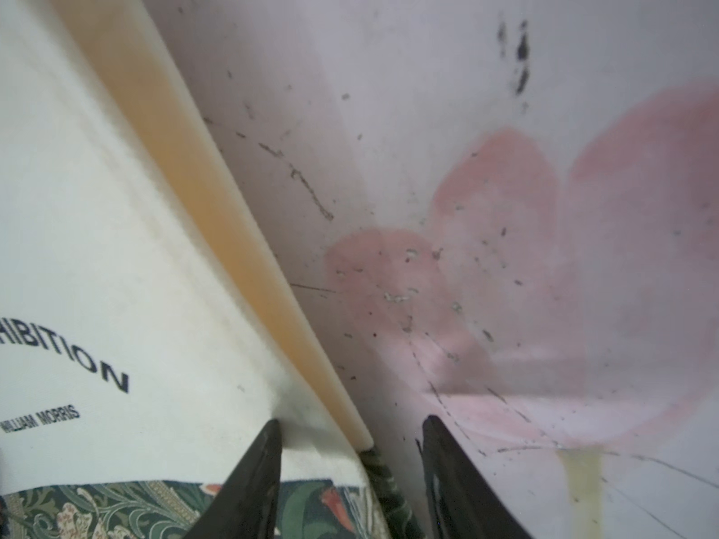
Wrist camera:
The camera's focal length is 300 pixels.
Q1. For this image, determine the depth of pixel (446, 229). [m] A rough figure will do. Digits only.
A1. 0.08

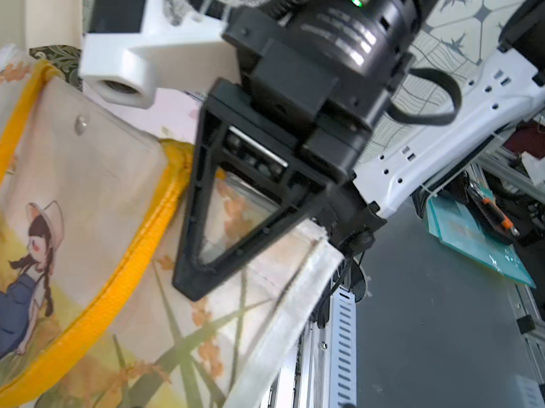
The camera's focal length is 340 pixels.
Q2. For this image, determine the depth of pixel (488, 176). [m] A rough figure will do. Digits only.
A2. 1.17

